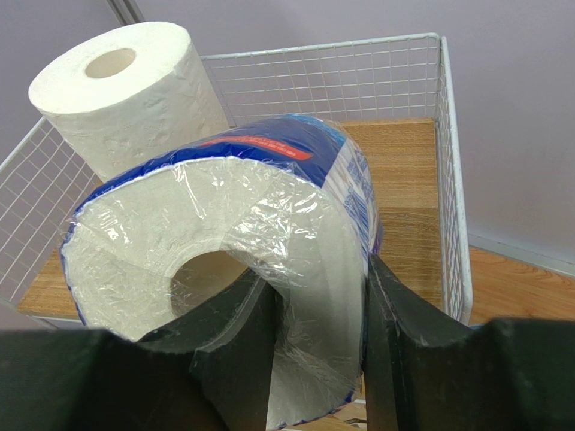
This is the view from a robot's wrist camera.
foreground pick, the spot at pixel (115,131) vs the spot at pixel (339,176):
spot at pixel (339,176)
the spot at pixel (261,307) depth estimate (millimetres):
104
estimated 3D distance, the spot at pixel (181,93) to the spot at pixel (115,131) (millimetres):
46
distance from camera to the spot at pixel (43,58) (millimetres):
617
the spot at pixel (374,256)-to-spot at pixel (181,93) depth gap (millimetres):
119
